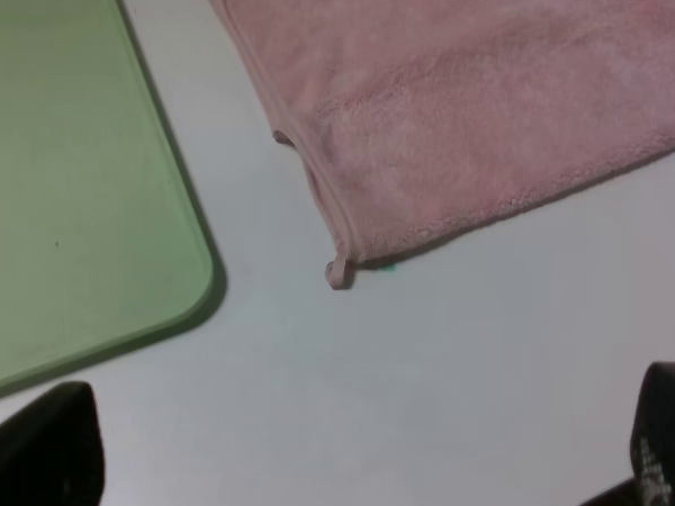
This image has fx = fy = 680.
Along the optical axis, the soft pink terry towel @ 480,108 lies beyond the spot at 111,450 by 11 centimeters.
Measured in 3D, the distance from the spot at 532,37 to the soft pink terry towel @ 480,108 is 8 centimeters.
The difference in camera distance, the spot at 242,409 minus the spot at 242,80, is -14 centimeters.
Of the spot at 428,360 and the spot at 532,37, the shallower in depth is the spot at 428,360.
